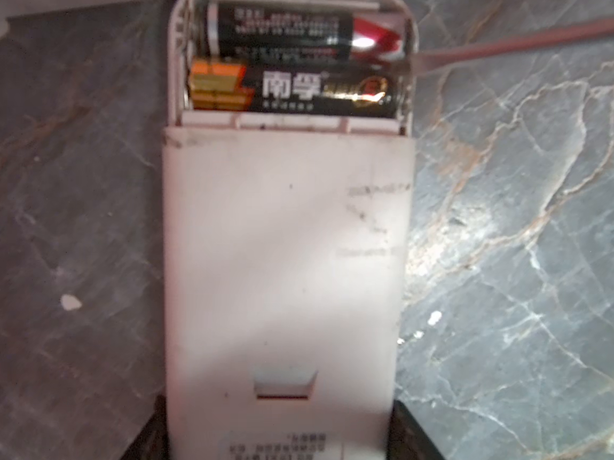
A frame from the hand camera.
How far does the battery near (x=343, y=91) extend at its longest?
A: 45 millimeters
B: 87 millimeters
A
Give the depth of the battery near (x=343, y=91) relative to the camera.
A: 75 millimeters
B: 38 millimeters
C: 10 millimeters
D: 19 millimeters
A
